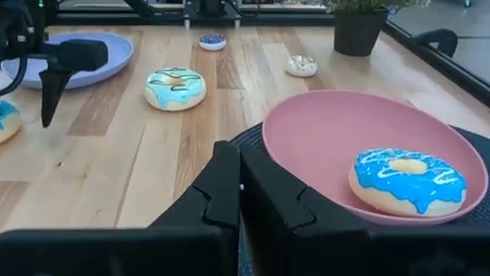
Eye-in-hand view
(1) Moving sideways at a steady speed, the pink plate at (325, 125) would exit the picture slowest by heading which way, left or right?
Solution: left
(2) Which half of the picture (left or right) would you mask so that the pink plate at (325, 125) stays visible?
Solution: left
